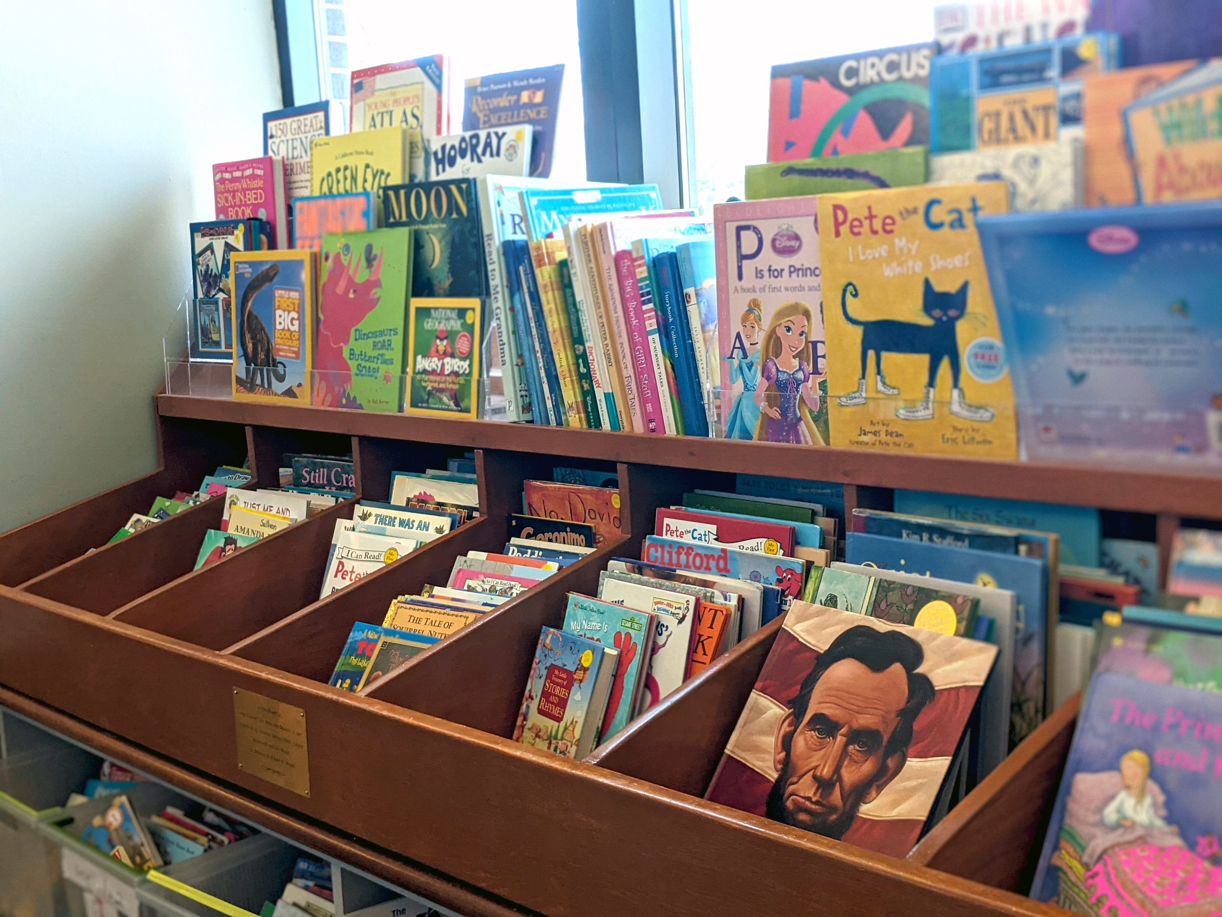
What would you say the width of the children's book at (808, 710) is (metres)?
Roughly 0.27 m

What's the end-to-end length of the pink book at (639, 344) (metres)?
Roughly 0.23 m

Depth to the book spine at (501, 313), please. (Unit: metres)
Roughly 2.01 m

